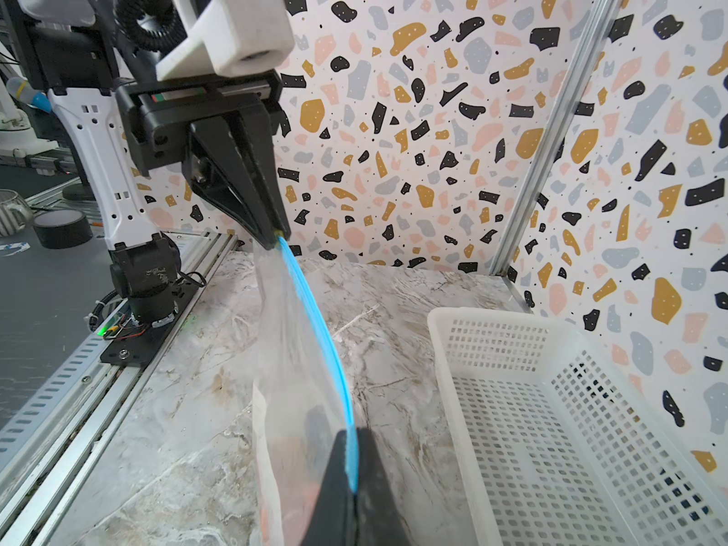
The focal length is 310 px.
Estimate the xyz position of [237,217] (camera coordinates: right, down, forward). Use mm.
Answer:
(-88, -36, 210)

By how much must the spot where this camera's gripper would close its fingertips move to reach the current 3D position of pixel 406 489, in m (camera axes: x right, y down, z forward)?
(0.055, 0.198, 0.284)

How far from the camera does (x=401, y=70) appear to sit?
0.640 m

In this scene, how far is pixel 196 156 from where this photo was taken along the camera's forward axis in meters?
0.188

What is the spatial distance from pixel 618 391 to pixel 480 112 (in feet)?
1.818

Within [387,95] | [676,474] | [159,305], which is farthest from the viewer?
[387,95]

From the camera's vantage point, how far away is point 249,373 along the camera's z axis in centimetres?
47.4

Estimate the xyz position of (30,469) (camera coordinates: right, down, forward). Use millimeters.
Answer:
(-375, 206, 332)

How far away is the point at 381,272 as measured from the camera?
75.3 cm

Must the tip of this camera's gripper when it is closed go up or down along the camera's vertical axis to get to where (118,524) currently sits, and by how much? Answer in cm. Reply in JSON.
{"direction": "down", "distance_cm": 19.3}

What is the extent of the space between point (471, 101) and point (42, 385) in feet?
2.882

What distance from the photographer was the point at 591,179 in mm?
607

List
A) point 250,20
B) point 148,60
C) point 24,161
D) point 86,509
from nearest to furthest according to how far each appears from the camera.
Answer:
point 250,20, point 148,60, point 86,509, point 24,161

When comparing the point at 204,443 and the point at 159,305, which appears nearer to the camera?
the point at 204,443

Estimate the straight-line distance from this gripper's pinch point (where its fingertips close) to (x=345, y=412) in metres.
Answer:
0.010

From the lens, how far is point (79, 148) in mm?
381

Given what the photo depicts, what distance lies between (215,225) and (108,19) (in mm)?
640

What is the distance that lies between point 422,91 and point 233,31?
0.631 metres

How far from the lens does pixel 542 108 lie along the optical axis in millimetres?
682

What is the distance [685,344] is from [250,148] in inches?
23.40

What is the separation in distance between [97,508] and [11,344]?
0.314m

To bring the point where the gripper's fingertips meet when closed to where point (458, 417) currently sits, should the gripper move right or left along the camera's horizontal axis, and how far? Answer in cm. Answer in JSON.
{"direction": "right", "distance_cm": 11.0}

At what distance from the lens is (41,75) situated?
1.134 ft

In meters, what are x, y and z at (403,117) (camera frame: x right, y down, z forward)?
(0.087, -0.326, 0.684)

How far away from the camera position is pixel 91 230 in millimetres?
698

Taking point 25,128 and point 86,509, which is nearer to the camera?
point 86,509

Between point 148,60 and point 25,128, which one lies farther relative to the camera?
point 25,128
